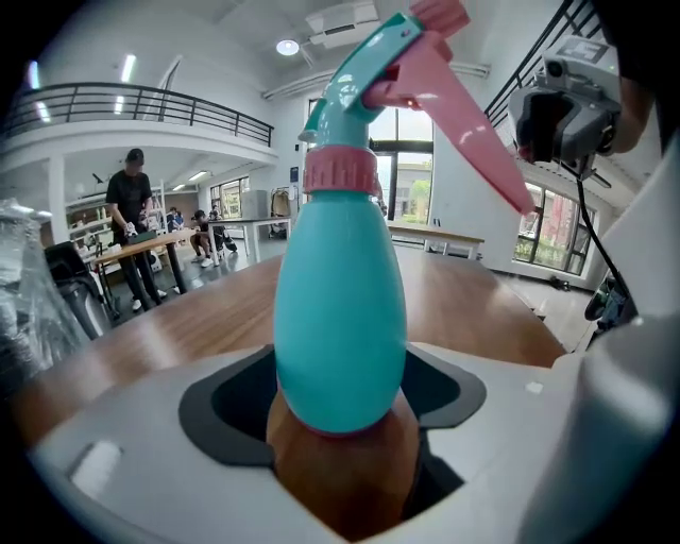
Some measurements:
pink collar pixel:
column 340, row 170
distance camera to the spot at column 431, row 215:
10.7 ft
